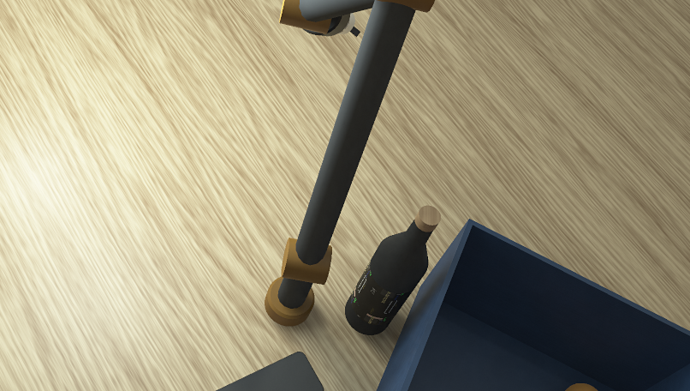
Could you estimate how far the bottle at (391, 275) is from the camera, in meters? Number only. 1.048
How far is the surface at (601, 369) from where the picture was taken, in meters? Number only. 1.226
closer to camera: the surface at (96, 378) or the surface at (264, 241)? surface at (96, 378)
distance from camera to the phone at (275, 384), in meters? Number only. 1.111
